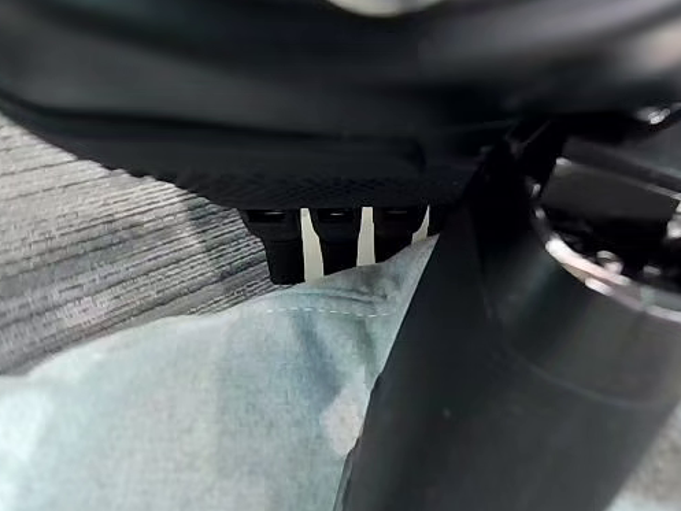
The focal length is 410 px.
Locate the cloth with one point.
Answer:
(159, 434)

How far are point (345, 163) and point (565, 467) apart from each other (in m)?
0.06

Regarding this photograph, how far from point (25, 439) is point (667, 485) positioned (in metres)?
0.18

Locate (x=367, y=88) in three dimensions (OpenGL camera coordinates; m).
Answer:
(0.004, 0.023, -0.056)

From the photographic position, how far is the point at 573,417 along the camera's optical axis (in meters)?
0.06

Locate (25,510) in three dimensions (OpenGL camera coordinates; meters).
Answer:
(-0.095, -0.077, -0.133)

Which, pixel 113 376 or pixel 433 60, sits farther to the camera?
pixel 113 376

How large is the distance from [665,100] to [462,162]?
0.097 ft

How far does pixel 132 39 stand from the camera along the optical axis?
5.4 centimetres

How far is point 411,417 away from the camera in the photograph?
8.1cm

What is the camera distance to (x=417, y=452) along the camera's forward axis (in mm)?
81

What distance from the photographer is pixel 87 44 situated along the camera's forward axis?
5.4cm

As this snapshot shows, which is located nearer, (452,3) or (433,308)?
(452,3)

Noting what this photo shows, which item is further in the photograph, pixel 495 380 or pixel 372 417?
pixel 372 417

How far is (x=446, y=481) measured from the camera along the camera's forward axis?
0.08 meters

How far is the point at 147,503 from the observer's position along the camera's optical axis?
12.7 cm

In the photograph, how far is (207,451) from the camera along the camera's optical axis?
125mm

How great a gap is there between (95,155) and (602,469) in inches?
3.76
